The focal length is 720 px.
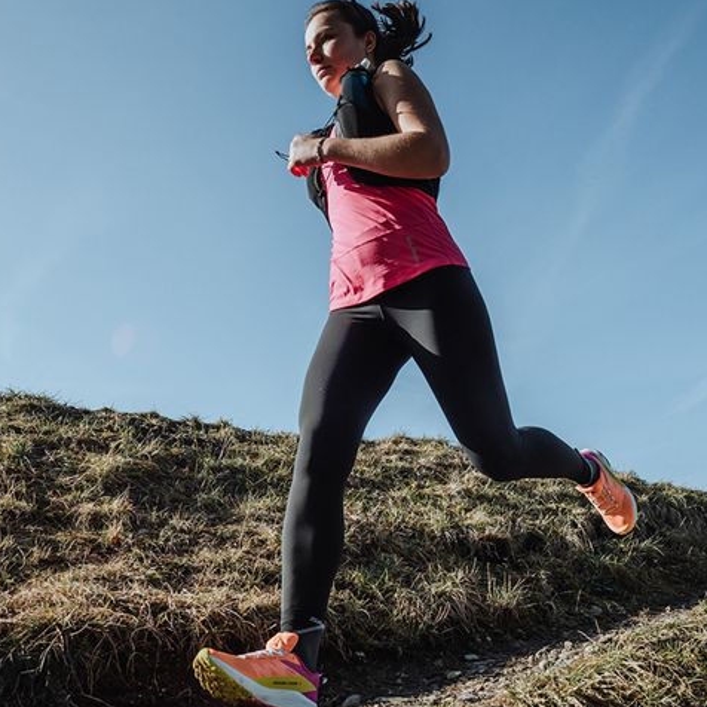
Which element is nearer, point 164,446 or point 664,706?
point 664,706

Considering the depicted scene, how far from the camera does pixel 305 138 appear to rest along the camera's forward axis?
3.92 meters

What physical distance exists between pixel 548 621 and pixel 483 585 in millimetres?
535

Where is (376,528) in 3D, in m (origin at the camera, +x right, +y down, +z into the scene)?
(0.20, 1.49, 6.02)

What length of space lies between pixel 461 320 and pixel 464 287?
18 cm

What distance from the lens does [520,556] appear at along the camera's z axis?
5910 mm

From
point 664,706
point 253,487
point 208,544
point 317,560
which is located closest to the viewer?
point 664,706

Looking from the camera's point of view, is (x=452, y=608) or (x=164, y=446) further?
(x=164, y=446)

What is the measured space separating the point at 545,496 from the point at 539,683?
5.24m

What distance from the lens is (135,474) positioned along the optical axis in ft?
24.8

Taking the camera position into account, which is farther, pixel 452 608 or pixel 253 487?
pixel 253 487

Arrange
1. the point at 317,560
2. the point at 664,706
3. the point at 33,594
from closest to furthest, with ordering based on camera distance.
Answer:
1. the point at 664,706
2. the point at 317,560
3. the point at 33,594

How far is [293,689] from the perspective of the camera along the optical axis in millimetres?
3002

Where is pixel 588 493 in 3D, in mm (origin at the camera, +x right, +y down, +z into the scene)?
(1596, 950, 4731)

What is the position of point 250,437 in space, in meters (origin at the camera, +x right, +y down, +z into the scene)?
(-1.42, 1.18, 10.01)

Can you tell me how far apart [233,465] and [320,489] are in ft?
16.7

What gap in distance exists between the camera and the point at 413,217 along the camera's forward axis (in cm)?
367

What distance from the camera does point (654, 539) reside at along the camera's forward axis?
6.68 m

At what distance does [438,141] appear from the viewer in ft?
11.8

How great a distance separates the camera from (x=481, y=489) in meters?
7.93

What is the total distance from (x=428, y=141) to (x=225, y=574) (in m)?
3.22

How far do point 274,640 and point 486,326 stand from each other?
1.80 meters

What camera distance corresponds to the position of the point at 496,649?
434cm
